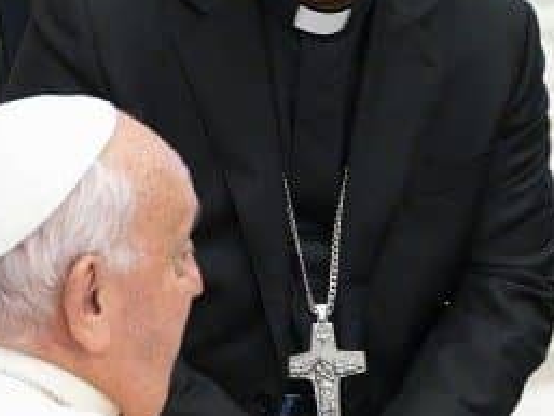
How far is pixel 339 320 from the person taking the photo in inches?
245

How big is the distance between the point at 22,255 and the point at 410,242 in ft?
4.93

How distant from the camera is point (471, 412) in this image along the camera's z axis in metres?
6.23

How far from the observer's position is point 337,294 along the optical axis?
6.23 metres

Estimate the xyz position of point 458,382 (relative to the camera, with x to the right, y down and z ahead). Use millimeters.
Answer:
(203, 195, 6222)

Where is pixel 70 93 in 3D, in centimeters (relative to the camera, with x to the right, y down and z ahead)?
(-23, -13, 608)

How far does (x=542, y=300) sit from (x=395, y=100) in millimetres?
323

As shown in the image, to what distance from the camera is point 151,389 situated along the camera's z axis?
5033 mm

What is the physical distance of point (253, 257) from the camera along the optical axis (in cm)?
615

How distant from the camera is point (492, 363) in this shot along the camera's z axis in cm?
627

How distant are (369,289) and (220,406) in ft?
0.99

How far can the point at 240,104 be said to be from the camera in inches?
244

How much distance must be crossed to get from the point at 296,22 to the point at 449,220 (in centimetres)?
29

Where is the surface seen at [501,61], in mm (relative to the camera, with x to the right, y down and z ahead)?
(256, -167, 6339)

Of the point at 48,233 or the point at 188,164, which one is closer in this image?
the point at 48,233

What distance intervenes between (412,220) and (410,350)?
7.3 inches

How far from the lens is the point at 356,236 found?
20.4 ft

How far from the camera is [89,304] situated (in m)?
4.87

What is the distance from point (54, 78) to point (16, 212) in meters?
1.31

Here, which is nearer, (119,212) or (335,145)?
(119,212)
